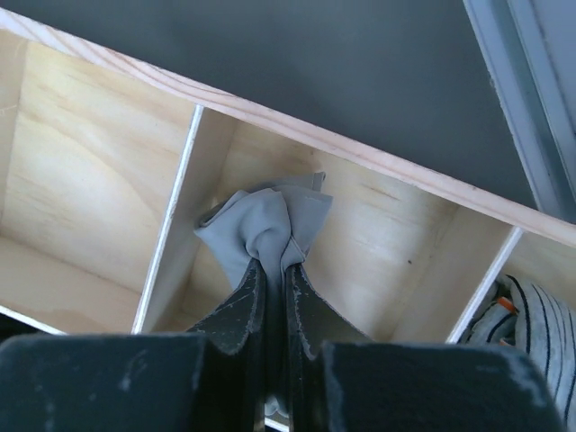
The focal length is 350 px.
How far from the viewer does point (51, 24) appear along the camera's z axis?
0.160 meters

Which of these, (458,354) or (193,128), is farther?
(193,128)

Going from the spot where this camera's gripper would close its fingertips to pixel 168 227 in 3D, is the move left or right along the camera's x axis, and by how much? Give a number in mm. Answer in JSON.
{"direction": "left", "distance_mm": 39}

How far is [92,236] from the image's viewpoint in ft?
0.595

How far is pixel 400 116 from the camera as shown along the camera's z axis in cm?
15.0

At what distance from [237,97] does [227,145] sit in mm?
48

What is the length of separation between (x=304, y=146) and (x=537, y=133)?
0.097 meters

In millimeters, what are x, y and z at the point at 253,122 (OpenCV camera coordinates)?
(-11, -30, 111)

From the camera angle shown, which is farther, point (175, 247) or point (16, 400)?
point (175, 247)

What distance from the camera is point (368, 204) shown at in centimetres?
15.9

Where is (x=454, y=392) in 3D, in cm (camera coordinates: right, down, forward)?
(1.5, 1.5, 3.1)

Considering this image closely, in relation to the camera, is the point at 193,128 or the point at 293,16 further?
the point at 293,16

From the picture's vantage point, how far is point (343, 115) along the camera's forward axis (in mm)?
153

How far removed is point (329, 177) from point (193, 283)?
87 millimetres

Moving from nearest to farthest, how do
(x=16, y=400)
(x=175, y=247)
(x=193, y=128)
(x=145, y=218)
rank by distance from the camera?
(x=16, y=400) < (x=193, y=128) < (x=175, y=247) < (x=145, y=218)

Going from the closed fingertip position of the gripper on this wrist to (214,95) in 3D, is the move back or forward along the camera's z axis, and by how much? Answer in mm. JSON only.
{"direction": "back", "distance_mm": 39}

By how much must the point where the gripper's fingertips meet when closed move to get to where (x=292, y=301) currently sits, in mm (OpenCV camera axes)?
(5, 3, -51)

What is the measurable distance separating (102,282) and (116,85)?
99mm

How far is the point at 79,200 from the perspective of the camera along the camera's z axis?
6.99 inches

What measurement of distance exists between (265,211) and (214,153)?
1.35 inches

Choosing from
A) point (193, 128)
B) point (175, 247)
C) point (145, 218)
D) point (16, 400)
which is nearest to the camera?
point (16, 400)

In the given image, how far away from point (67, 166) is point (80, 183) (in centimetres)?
1.0

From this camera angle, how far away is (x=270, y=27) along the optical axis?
5.86 inches

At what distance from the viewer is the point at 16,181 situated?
0.590ft

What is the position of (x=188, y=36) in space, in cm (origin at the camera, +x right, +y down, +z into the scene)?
(-4.4, -8.0, 15.4)

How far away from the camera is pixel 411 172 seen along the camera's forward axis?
11.0 cm

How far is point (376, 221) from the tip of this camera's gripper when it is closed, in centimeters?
4.9
